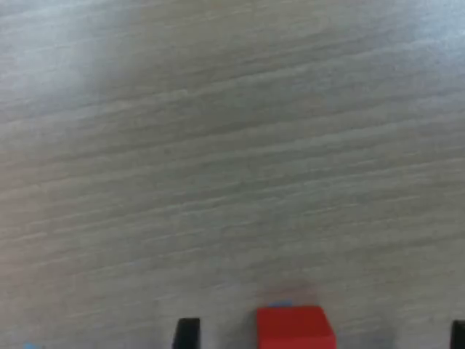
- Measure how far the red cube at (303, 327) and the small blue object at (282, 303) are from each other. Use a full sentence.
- The red cube at (303, 327) and the small blue object at (282, 303) are 1.9 centimetres apart.
